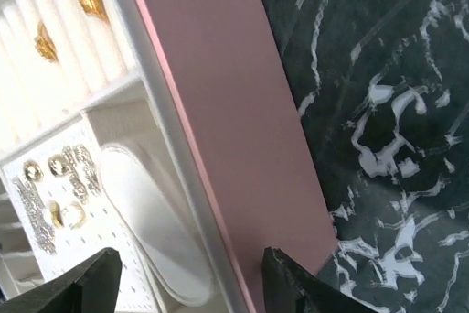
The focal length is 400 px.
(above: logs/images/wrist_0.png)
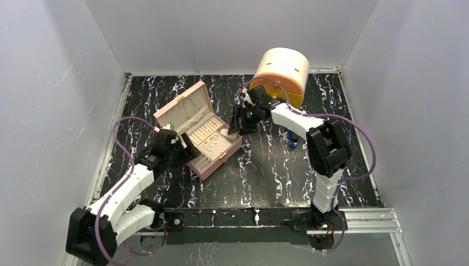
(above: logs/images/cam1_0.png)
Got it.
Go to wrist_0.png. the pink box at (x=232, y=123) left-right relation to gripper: right
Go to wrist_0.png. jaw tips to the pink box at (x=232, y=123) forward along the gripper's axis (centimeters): 3.6
